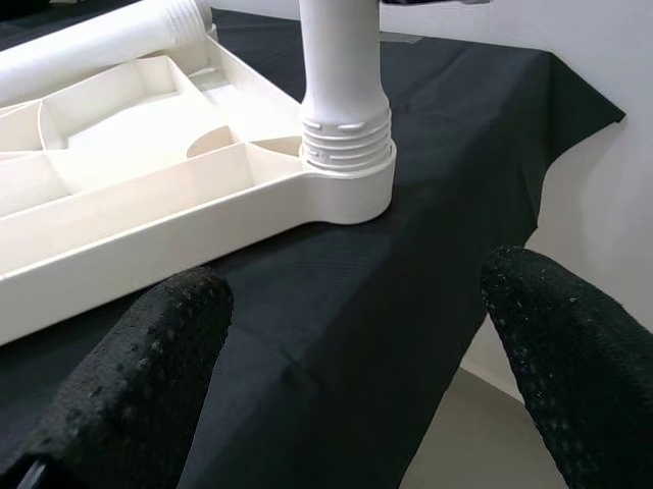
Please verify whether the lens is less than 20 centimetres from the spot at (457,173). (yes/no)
no
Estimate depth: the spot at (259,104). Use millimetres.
378 millimetres
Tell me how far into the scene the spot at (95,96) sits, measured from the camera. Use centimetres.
36.5 centimetres
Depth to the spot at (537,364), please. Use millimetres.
79 millimetres
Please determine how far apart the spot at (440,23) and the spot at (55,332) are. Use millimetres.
513 millimetres
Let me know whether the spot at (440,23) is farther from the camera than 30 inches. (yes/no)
no
